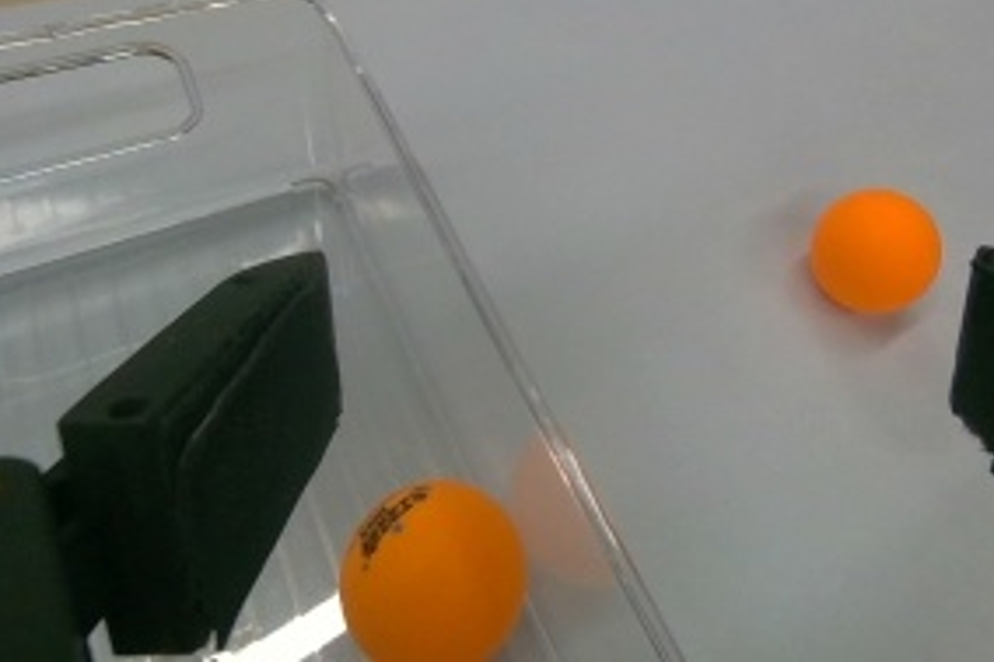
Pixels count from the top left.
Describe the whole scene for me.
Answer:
Dark gripper fingers reach in from the left and right edges, above a plain grey surface. A clear plastic container with a cut-out handle is on the left, with an orange ball inside it. Another orange ball rests on the surface to the right.
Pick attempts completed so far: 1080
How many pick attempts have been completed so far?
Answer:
1080 pick attempts have been completed so far.
Not the length, the width: how wide is the ball located at [876, 250]? Tell me briefly.
Answer:
Looks like 39 millimetres.
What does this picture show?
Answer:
It shows two orange balls, one in a clear plastic container and one on a grey surface, with dark gripper fingers at the sides.
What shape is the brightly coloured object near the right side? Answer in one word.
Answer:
Round
